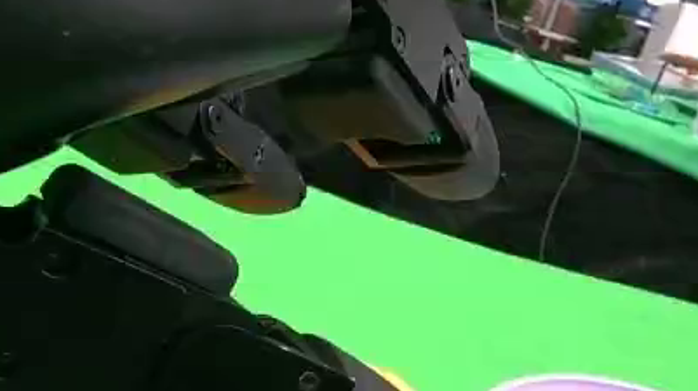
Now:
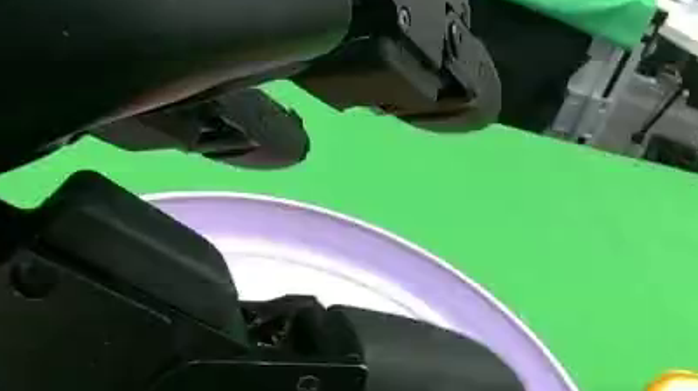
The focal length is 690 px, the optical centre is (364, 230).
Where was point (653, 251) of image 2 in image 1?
out of view
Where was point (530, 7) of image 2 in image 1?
out of view
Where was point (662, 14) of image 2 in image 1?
out of view
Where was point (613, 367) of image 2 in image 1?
out of view
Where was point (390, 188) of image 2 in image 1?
out of view
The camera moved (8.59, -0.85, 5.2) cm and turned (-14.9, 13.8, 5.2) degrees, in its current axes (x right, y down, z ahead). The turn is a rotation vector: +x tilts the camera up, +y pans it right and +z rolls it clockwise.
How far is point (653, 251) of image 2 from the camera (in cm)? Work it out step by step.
Match in image 1: out of view, so can't triangulate
Depth by eye ≈ 41.2 cm
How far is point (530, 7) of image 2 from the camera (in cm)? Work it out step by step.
Match in image 1: out of view, so can't triangulate
Depth by eye ≈ 83.9 cm
